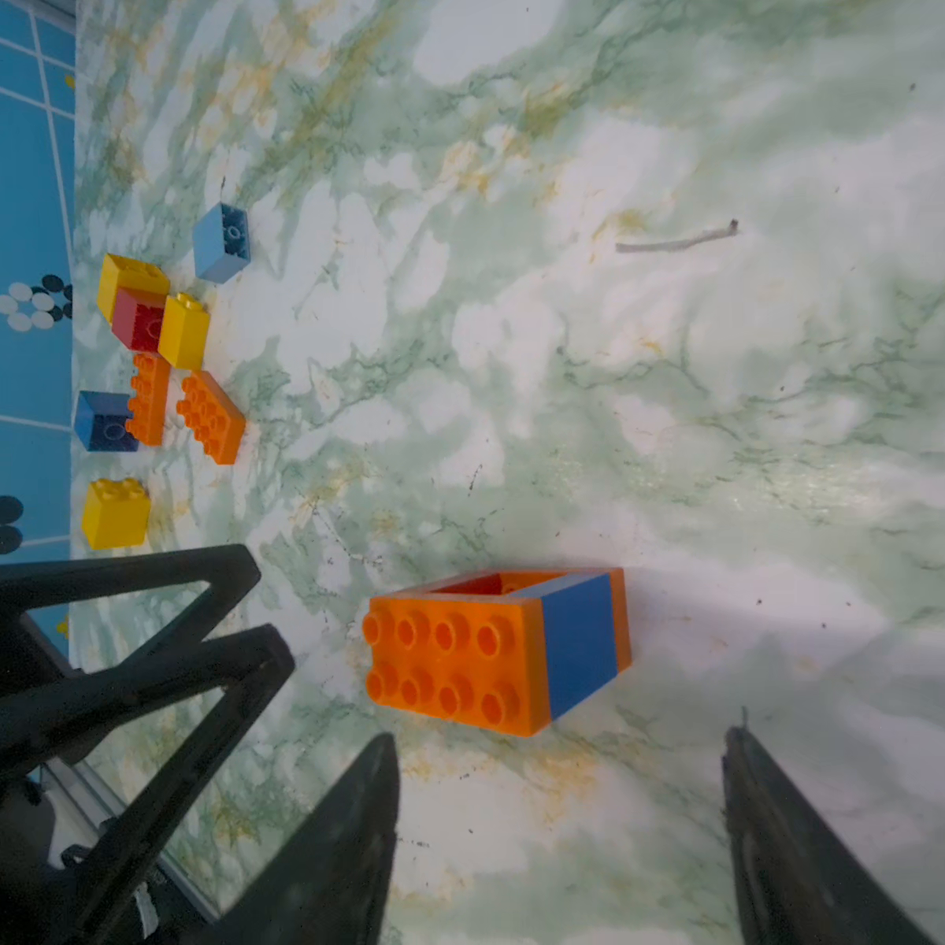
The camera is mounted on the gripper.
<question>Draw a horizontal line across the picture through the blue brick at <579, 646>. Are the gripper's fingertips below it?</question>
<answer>yes</answer>
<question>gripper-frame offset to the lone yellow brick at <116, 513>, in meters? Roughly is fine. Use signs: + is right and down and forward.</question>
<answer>-0.32, 0.11, 0.26</answer>
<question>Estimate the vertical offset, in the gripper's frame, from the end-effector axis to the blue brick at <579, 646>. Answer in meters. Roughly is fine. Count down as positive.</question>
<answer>0.03</answer>
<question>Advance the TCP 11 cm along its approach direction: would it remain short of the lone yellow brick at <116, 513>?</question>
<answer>yes</answer>
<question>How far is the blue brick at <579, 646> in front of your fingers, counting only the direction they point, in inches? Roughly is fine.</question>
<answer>2</answer>
